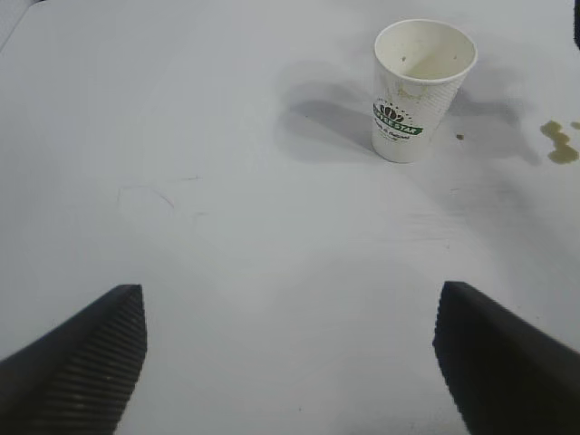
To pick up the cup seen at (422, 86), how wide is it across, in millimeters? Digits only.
78

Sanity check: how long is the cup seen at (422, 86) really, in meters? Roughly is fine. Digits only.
0.13

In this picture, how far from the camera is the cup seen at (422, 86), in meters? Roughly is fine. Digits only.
0.39

